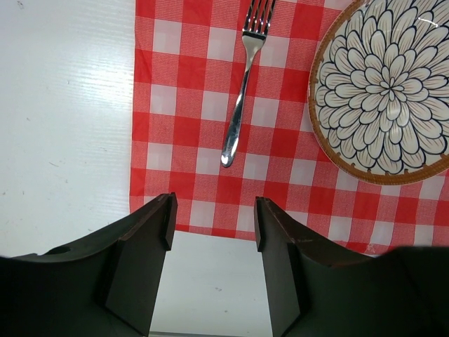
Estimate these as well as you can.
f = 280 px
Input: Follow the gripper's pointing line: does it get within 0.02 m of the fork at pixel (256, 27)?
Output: no
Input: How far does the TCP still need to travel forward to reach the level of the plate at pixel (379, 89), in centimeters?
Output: 18.1 cm
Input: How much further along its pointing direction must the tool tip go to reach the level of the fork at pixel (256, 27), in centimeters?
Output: 21.5 cm
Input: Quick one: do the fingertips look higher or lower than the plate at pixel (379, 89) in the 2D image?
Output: lower
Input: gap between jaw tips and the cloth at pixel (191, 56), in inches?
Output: 8.0 in
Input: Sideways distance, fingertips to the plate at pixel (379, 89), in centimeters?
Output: right: 17.6 cm
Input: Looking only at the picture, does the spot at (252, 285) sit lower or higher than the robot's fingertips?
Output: lower
